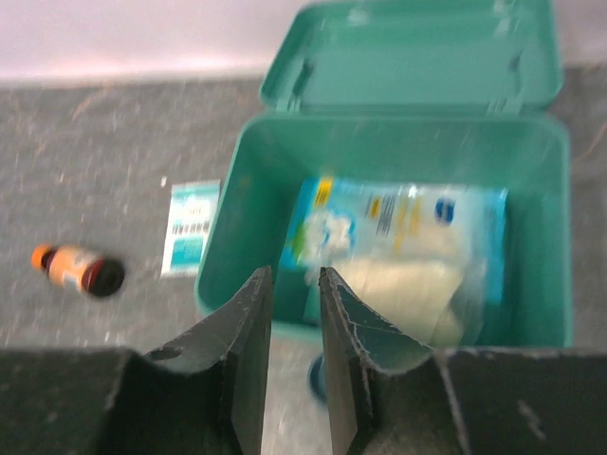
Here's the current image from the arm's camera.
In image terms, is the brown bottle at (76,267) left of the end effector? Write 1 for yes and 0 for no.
1
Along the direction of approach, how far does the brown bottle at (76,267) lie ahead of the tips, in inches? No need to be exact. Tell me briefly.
The brown bottle at (76,267): 6in.
